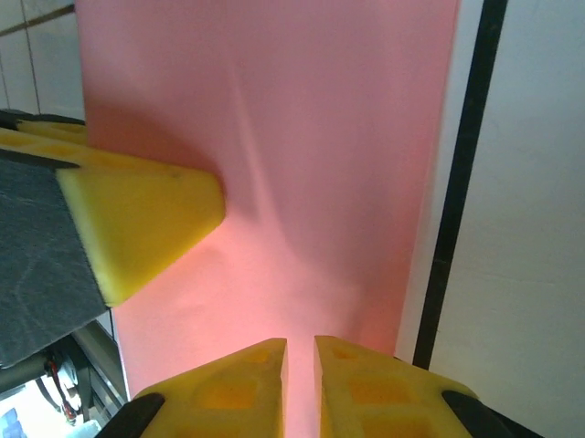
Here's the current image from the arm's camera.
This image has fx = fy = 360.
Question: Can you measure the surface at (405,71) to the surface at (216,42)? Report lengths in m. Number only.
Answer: 0.064

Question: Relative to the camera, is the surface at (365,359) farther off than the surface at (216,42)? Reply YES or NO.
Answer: NO

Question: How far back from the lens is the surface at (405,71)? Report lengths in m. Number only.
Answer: 0.074

